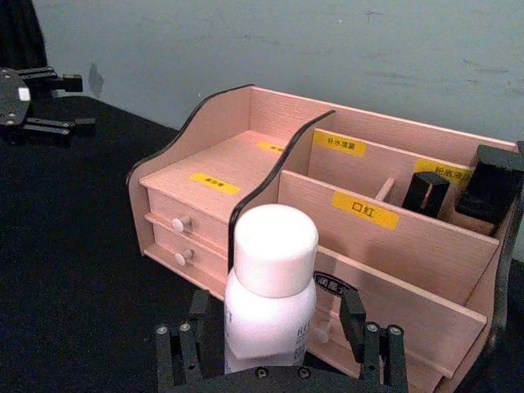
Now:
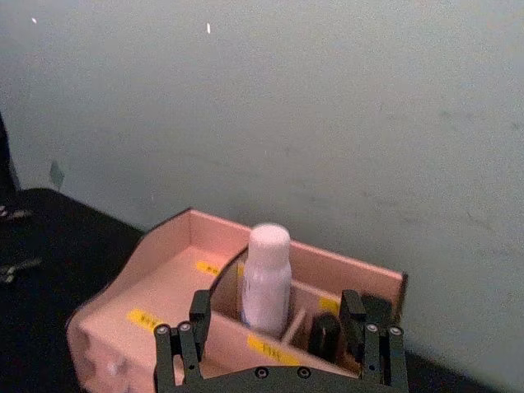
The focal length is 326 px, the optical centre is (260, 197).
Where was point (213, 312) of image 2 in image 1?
[291, 171]
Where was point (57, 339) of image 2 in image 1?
[111, 215]
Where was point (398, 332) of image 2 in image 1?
on the gripper
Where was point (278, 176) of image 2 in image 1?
[353, 50]
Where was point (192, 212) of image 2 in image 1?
[254, 87]
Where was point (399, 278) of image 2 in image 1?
[512, 144]
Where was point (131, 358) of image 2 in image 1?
[199, 213]
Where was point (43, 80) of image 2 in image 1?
out of view
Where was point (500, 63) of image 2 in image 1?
out of view
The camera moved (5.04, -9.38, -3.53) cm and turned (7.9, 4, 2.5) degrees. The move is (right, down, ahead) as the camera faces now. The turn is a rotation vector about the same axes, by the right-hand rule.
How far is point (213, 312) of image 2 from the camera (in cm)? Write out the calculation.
Match in image 1: (291, 171)
Lens distortion: small
With the camera's turn undone = (291, 171) rotated by (-7.9, -4, -2.5) degrees = (268, 215)
Parallax in y = 215 - 312 = -97 px
Pixels from centre = 215 - 197 = 18 px
Depth = (focal length * move down - pixels from centre * move ahead) / parallax = (326 * (-9.38) - 18 * (-3.53)) / (-97) = (-3057.88 - (-63.54)) / (-97) = -2994.34 / (-97) = 30.9 cm
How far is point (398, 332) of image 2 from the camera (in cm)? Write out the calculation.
Match in image 1: it moves with the camera, so can't triangulate
Depth by eye: about 13.5 cm
